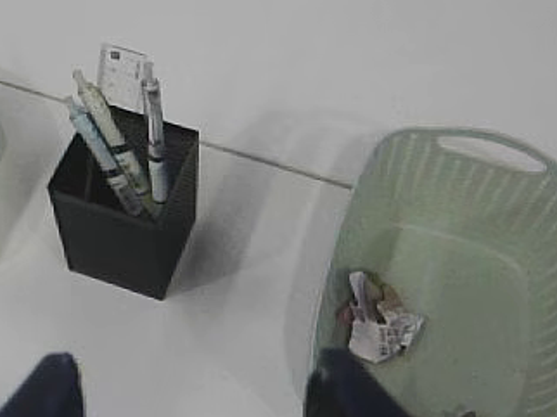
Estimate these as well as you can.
The picture puts the black pen holder at (123, 217) at a depth of 490 mm.
The depth at the green basket at (542, 250) is 588 mm.
Point (371, 96) and the black pen holder at (123, 217) sit about 270 mm from each other.
The estimated distance from the green basket at (542, 250) to the ruler at (120, 78) is 301 mm.
The distance of point (454, 412) from point (459, 94) is about 261 mm.
